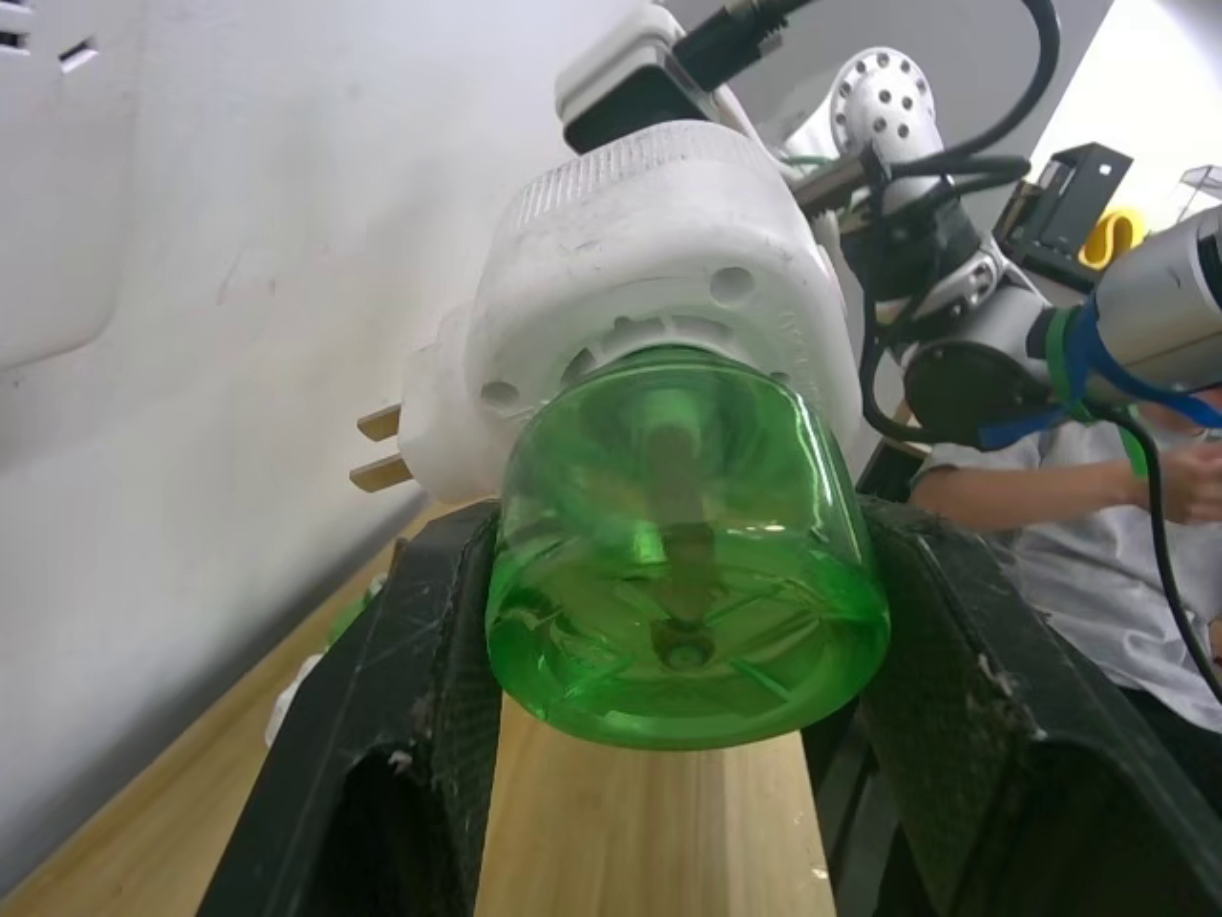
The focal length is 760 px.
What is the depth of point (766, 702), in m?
0.081
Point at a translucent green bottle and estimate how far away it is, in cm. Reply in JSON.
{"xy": [684, 600], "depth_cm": 7.3}
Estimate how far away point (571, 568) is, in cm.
7.2
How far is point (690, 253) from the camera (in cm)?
9.1
